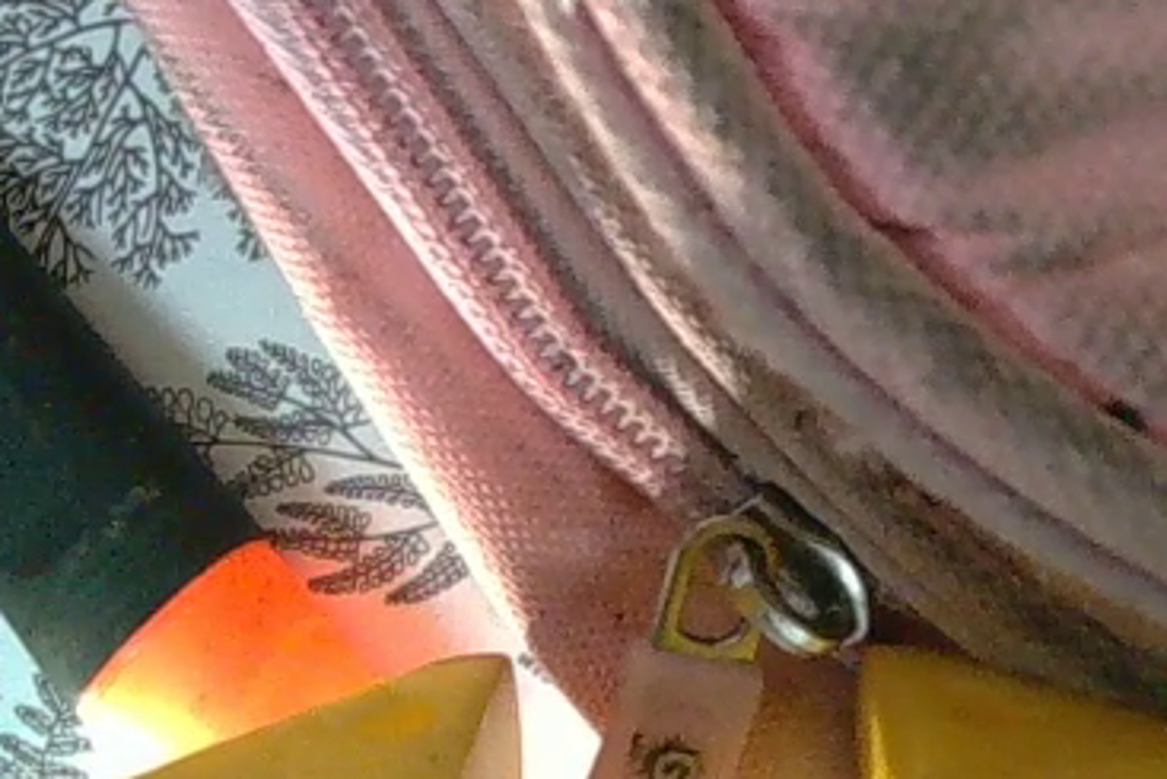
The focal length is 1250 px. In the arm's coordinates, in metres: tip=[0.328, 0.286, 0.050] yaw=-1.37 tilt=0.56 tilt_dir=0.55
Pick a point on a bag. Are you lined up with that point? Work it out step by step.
Bag: pixel (958, 14)
Where the gripper would land: (689, 716)
Error right in the picture ≈ 0.022 m
Error up in the picture ≈ 0.046 m
Picture right, in the arm's axes = (cos(yaw), sin(yaw)) = (cos(-1.37), sin(-1.37)) = (0.199, -0.980)
Picture up, in the arm's axes = (-sin(yaw), cos(yaw)) = (0.980, 0.199)
Move = error right × picture right + error up × picture up = 0.022 × (0.199, -0.980) + 0.046 × (0.980, 0.199) = (0.049, -0.012) m
Target = tip + move = (0.328, 0.286) + (0.049, -0.012) = (0.377, 0.274) m
Distance to move = √(0.049² + (-0.012)²) = 0.050 m
Lined up (within 0.02 m)? 0.050 ≥ 0.02, so no
